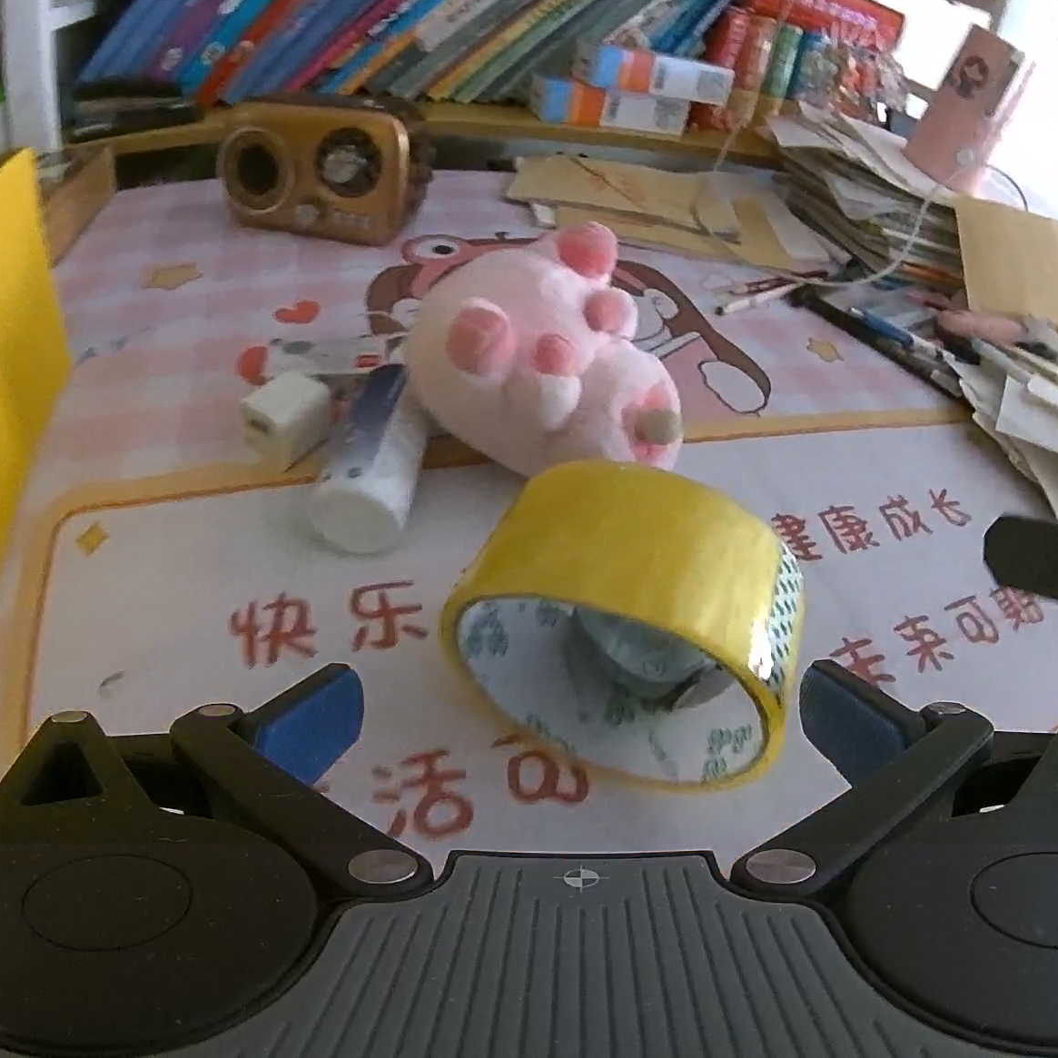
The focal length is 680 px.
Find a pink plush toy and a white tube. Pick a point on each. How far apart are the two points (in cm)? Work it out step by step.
Pink plush toy: at (538, 377), depth ≈ 21.3 cm
White tube: at (367, 478), depth ≈ 20.7 cm
Offset in the image plane ≈ 6.3 cm
Depth offset = 21.3 - 20.7 = 0.6 cm
Distance = sqrt(offset in the image plane^2 + depth offset^2) = sqrt(6.3^2 + 0.6^2) = 6.3 cm
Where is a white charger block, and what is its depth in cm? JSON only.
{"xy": [289, 416], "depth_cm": 23.2}
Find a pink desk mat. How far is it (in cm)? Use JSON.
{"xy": [157, 605], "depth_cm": 19.2}
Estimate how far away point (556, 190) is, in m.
0.486
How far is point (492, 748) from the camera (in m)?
0.186
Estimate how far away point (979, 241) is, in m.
0.462
